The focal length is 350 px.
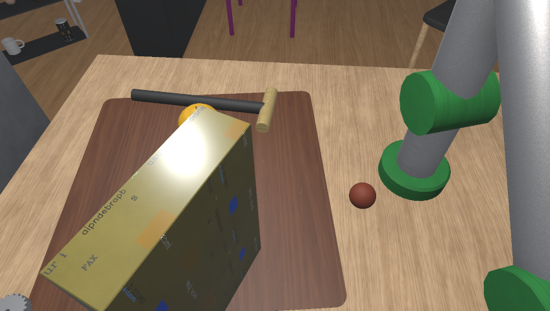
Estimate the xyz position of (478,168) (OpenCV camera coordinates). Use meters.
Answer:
(0.364, 0.024, 0.629)

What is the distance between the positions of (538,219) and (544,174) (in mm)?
45

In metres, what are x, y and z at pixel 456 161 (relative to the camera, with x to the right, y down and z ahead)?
(0.330, 0.010, 0.640)

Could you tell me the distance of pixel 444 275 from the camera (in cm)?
50.5

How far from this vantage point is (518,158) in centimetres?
34.3

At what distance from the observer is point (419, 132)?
48.4cm

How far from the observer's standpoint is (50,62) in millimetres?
2038

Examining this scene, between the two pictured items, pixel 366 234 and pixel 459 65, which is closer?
pixel 459 65

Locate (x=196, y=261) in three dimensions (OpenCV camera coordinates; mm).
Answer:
(-73, 98, 326)

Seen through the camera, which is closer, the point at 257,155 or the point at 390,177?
the point at 390,177

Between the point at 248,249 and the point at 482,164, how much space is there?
0.457m

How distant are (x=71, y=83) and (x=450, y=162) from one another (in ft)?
6.411

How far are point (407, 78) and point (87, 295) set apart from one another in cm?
44.7

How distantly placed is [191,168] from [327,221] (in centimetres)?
32.2

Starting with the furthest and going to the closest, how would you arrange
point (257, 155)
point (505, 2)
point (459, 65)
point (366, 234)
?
point (257, 155) → point (366, 234) → point (459, 65) → point (505, 2)

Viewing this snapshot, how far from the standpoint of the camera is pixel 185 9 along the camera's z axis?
6.741ft

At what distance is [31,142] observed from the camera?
101.0 cm

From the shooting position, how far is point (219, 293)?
0.425 meters

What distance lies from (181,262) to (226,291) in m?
0.171

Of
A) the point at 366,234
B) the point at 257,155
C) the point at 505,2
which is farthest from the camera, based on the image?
the point at 257,155

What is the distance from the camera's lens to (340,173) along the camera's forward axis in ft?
2.043

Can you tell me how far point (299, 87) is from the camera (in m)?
0.776
